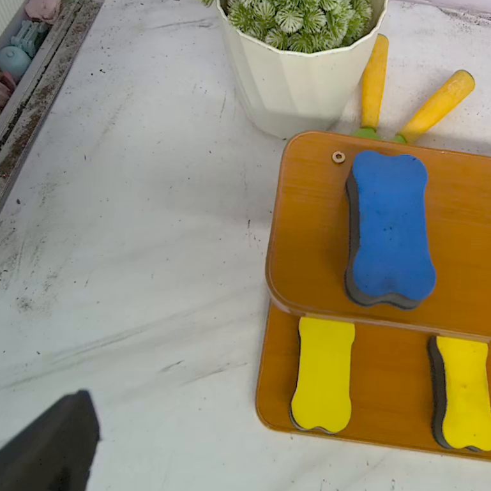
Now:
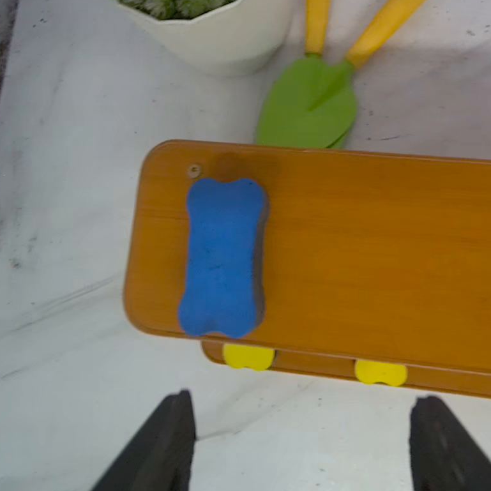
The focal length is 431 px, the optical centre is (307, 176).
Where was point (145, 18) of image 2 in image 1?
[266, 47]
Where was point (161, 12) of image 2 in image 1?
[280, 45]
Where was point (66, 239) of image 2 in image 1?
[95, 279]
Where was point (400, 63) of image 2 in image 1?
[443, 147]
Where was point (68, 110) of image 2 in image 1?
[117, 150]
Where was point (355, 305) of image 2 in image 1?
out of view
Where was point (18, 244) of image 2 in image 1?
[32, 281]
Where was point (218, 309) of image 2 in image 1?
[396, 268]
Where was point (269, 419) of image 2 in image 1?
out of view
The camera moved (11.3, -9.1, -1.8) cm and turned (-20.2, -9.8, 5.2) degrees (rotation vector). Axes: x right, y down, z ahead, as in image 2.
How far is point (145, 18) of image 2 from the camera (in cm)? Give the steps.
Match in image 1: (266, 47)
Lens distortion: small, but non-square pixels can throw off triangulation
Estimated depth ≈ 27.6 cm
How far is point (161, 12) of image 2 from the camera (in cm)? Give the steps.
Match in image 1: (280, 45)
Lens distortion: small, but non-square pixels can throw off triangulation
Estimated depth ≈ 28.4 cm
